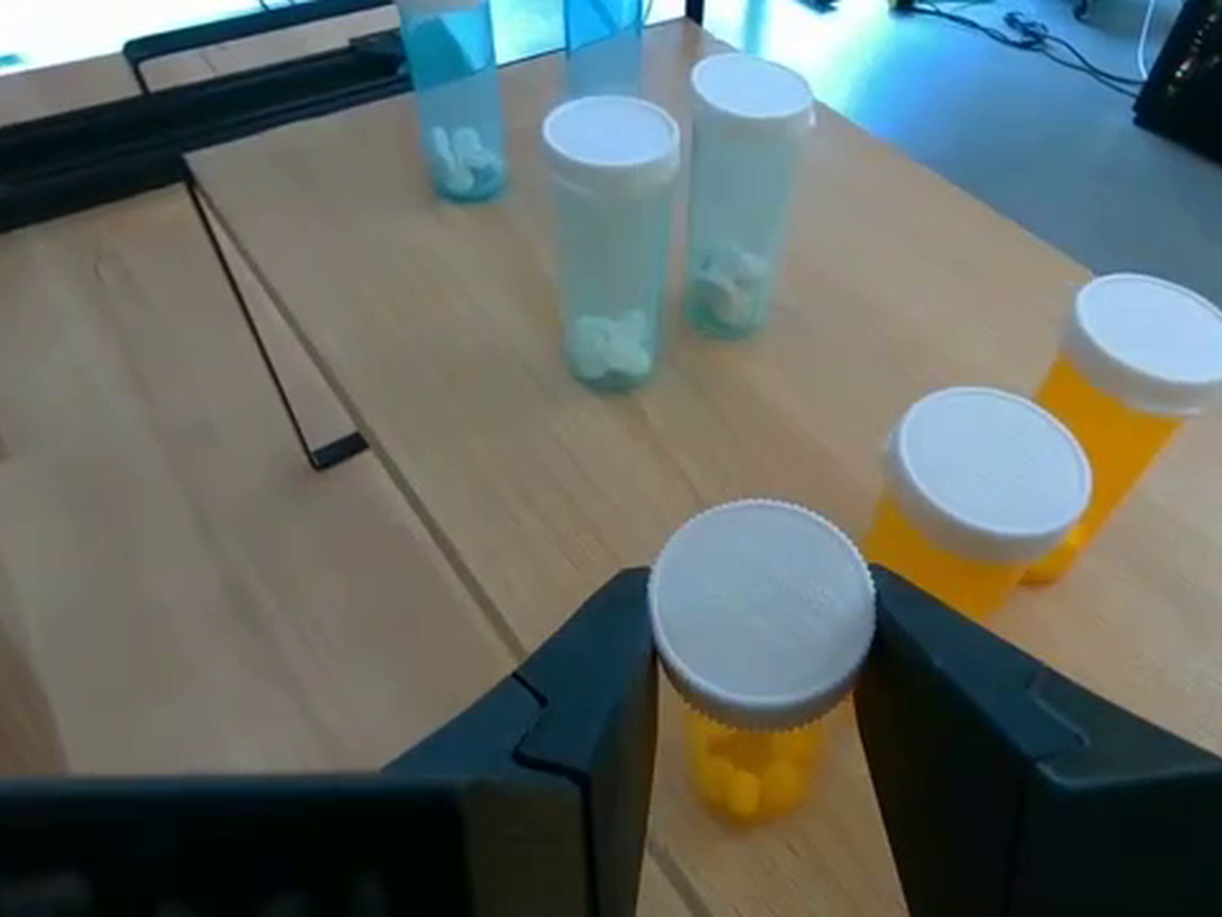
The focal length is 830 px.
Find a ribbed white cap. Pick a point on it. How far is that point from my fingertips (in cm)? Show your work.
Where the fingertips would meet: pixel (762, 601), depth: about 10.9 cm
Ribbed white cap: pixel (989, 480), depth: about 10.7 cm
Forward = object depth - fingertip depth = 10.7 - 10.9 = -0.2 cm
Right of the fingertips: about 2.9 cm
Down from the fingertips: about -1.6 cm
Distance = sqrt(forward^2 + right^2 + down^2) = sqrt((-0.2)^2 + 2.9^2 + (-1.6)^2) = 3.3 cm
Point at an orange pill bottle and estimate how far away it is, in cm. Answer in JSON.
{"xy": [1154, 352], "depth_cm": 12.6}
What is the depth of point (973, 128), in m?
2.30
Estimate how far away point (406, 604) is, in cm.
32.0
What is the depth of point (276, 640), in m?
0.31
